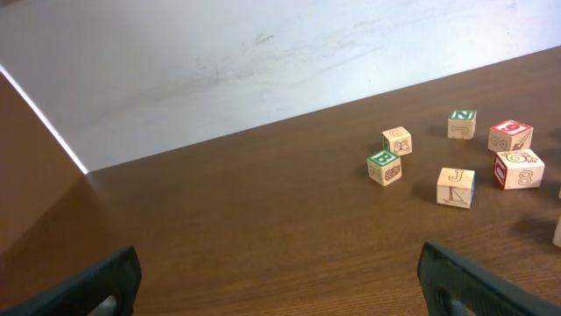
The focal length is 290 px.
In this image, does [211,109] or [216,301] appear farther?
[211,109]

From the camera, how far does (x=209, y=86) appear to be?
59.6 cm

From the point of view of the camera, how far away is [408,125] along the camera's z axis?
0.465 metres

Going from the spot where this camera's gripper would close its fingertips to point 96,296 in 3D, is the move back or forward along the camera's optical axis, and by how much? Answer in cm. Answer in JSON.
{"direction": "back", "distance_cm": 2.3}

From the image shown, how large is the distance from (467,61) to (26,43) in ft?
2.875

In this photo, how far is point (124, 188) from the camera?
1.893ft

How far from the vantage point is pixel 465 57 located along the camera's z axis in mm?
566

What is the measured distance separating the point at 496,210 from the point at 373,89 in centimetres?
37.3

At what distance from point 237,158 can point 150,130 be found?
25.1 centimetres

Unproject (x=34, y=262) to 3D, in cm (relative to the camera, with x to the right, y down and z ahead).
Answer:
(-38.7, 16.3, 44.2)

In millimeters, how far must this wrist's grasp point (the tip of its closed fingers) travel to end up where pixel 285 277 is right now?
215

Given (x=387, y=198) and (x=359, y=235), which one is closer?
(x=359, y=235)

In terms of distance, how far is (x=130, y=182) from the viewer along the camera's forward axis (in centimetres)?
59.3

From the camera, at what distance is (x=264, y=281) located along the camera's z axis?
295mm

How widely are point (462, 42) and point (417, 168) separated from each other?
0.347m

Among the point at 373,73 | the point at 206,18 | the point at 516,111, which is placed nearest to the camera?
the point at 516,111

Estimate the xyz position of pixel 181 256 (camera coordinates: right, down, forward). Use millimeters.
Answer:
(-128, 124, 361)

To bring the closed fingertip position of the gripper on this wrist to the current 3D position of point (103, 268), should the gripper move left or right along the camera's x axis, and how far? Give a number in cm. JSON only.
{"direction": "left", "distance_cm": 4.6}

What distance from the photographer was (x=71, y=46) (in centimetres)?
55.5

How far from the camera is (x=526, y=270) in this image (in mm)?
231

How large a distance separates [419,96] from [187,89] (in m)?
0.469

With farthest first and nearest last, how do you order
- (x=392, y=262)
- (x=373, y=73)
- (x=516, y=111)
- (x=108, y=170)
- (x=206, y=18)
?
(x=108, y=170), (x=373, y=73), (x=206, y=18), (x=516, y=111), (x=392, y=262)

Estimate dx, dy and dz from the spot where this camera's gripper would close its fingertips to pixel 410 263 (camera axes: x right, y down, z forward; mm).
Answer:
(122, 64, 170)

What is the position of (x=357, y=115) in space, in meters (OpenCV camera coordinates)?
(0.146, -0.084, 0.548)

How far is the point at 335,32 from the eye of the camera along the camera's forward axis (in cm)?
54.1

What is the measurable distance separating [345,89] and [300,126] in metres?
0.129
